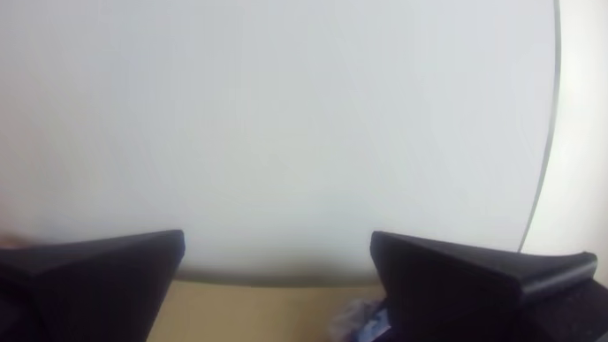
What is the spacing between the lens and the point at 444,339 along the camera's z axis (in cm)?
6.3

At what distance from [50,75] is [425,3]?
0.850 metres

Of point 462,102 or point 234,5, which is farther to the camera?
point 462,102

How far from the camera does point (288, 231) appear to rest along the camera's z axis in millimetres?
656

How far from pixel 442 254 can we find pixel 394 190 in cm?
56.9

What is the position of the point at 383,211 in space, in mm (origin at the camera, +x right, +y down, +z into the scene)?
(172, 88, 635)

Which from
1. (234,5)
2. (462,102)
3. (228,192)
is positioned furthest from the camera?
(228,192)

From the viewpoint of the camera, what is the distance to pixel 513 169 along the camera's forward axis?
0.592 m

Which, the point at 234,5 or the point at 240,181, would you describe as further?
the point at 240,181

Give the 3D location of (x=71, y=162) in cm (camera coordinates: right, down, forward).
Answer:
(-58.9, -1.8, 60.5)

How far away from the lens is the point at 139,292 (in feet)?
0.228

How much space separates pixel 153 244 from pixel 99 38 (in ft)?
2.112

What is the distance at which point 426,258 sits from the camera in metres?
0.074

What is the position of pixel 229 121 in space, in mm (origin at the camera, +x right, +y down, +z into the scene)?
(-142, -95, 565)

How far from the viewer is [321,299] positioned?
53.0cm

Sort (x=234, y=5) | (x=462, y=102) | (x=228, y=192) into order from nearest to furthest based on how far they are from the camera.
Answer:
(x=234, y=5), (x=462, y=102), (x=228, y=192)

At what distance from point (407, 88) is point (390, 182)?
193 millimetres

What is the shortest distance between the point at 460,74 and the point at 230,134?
0.472 m

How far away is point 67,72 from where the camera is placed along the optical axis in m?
0.520

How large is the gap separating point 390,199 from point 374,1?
1.295 ft

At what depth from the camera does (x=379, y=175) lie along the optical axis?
60.4 cm

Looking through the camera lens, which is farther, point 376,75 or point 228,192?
point 228,192

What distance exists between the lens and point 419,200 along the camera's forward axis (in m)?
0.624
